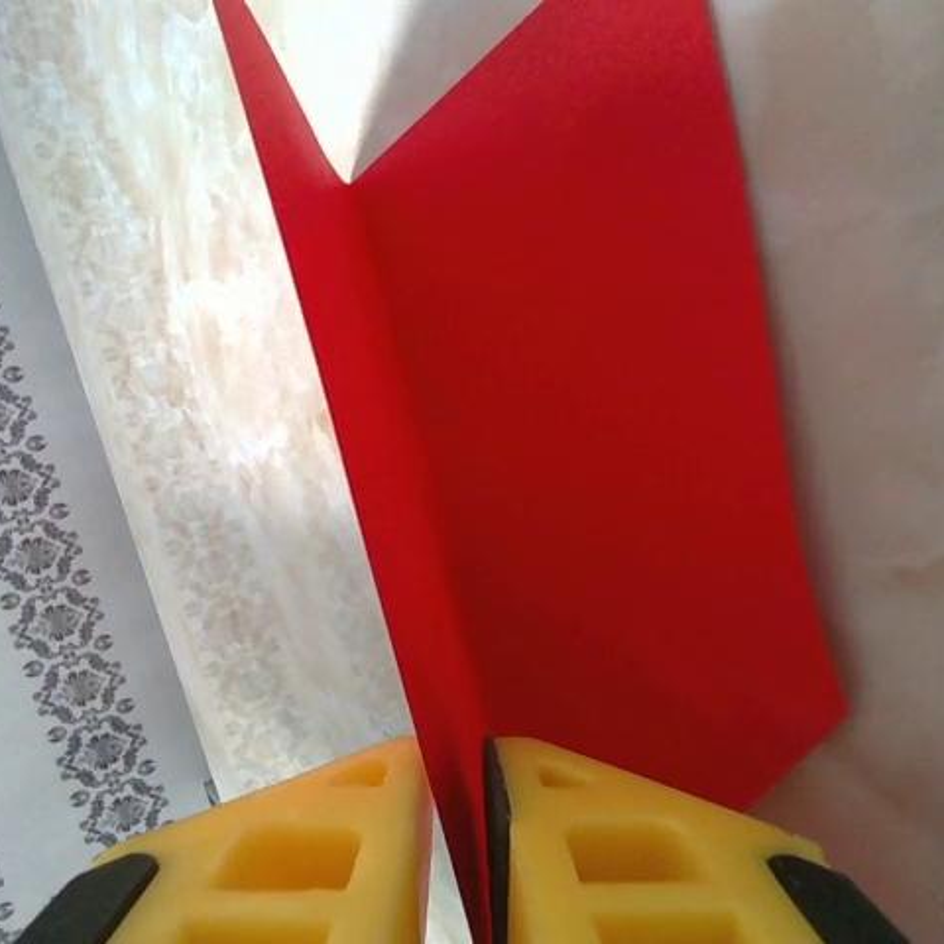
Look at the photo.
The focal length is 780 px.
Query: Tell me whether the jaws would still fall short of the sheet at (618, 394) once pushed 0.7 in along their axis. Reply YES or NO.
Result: YES
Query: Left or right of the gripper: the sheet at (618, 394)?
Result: right
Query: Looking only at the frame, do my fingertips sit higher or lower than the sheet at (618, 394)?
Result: lower
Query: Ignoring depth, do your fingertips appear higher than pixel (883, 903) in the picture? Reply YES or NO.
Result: YES
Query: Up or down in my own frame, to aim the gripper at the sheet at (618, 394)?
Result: up
